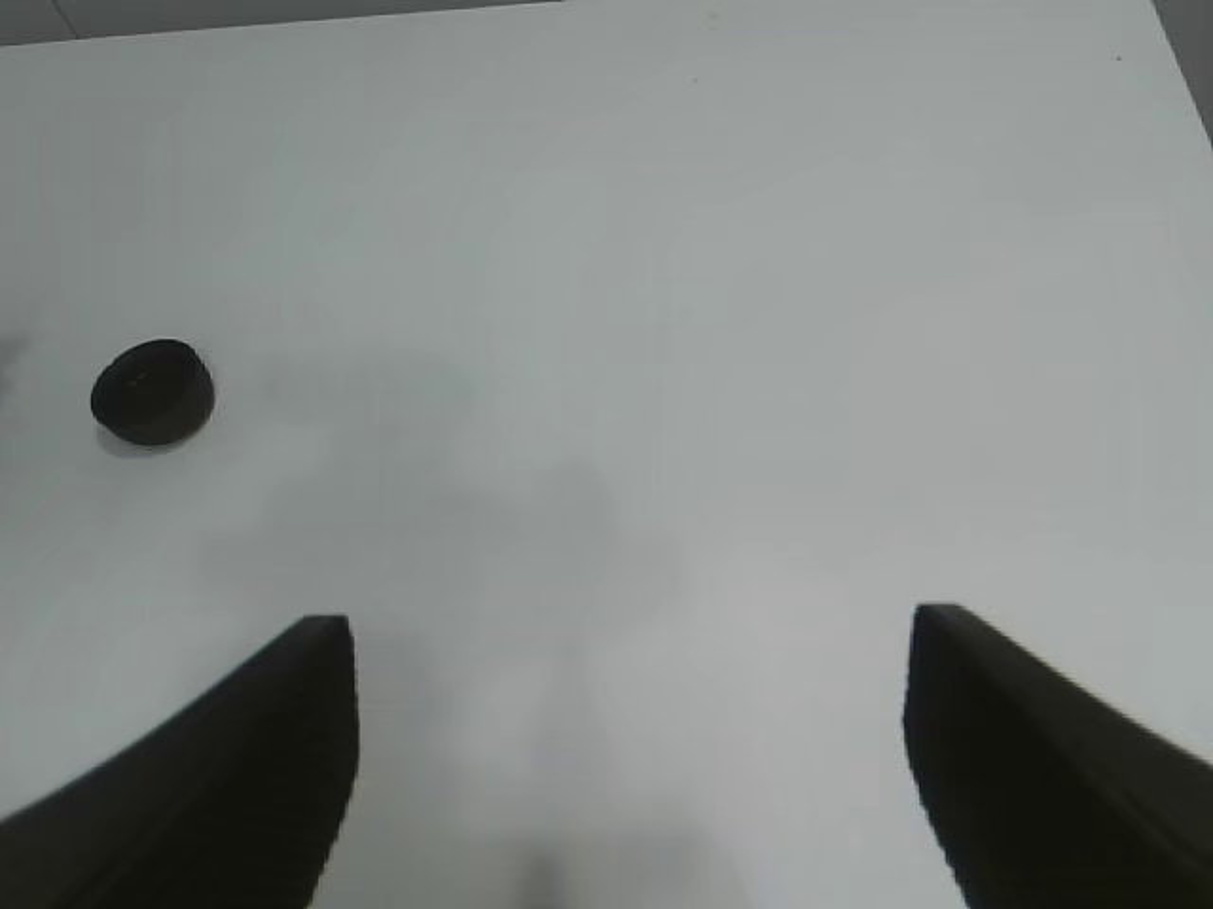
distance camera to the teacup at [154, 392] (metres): 0.421
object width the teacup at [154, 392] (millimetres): 48
